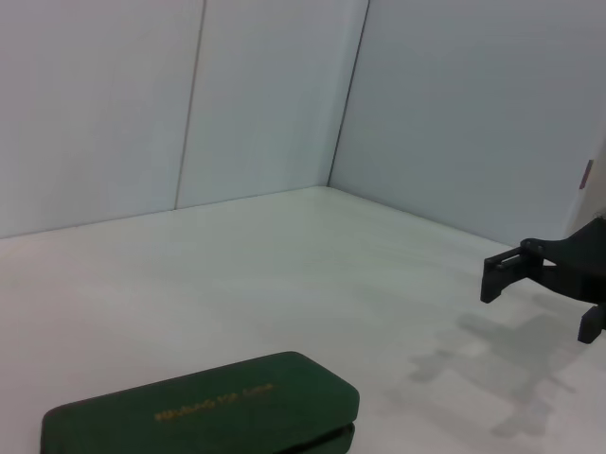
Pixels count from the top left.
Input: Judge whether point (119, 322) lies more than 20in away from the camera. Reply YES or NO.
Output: NO
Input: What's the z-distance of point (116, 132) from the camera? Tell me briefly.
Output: It's about 23.1in away.
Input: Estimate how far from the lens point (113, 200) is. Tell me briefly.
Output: About 24.2in.
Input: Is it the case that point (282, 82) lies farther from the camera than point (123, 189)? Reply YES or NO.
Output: YES
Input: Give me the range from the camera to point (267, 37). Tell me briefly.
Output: It's 29.2in away.
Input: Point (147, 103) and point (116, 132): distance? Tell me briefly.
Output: Straight line: 1.8in.
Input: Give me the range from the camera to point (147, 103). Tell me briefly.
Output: It's 23.9in away.
